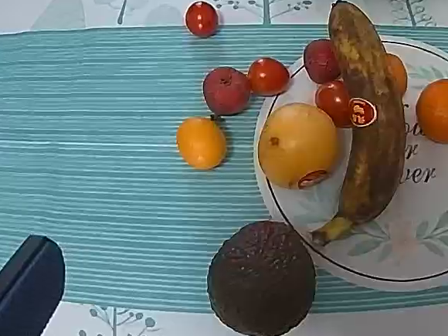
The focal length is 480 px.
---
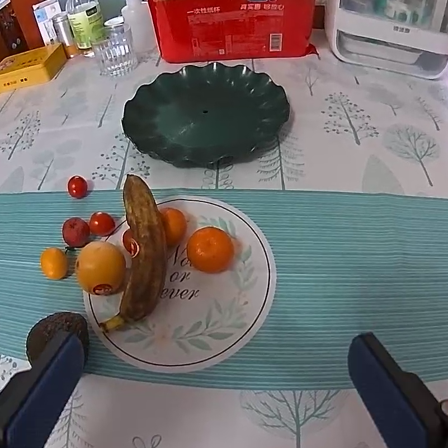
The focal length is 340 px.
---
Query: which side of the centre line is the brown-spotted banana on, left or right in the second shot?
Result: left
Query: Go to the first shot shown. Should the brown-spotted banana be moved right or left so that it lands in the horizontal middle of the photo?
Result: left
